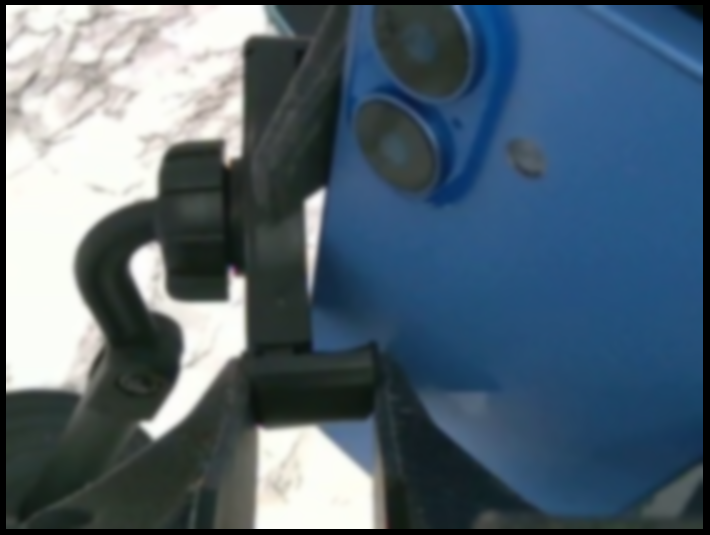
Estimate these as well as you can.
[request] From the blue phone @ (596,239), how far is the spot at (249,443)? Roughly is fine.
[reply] Approx. 6 cm
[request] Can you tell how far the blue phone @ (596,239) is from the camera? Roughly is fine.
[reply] Approx. 9 cm
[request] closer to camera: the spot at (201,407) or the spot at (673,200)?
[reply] The spot at (673,200)
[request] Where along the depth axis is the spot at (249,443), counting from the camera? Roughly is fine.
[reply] Approx. 12 cm
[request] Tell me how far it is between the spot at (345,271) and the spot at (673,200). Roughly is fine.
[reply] Approx. 7 cm
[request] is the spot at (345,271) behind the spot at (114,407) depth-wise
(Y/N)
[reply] N
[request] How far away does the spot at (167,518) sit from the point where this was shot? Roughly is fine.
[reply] Approx. 7 cm
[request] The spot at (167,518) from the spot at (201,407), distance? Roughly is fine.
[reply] Approx. 4 cm
